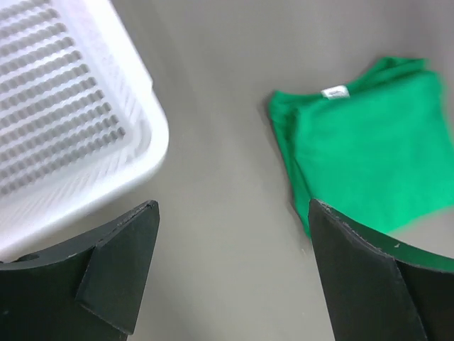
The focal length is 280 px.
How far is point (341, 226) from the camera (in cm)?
10.3
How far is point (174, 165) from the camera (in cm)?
34.4
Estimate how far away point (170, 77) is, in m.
0.335
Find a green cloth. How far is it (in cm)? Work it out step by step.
Location: (369, 153)
Edge pixels: (351, 82), (392, 230)
Size in pixels = √((392 - 351)² + (230 - 82)²) = 154 px
Actual size ≈ 21.0 cm
Distance from the camera = focal length × actual size / size in pixels = 280 × 21.0 / 154 = 38.2 cm
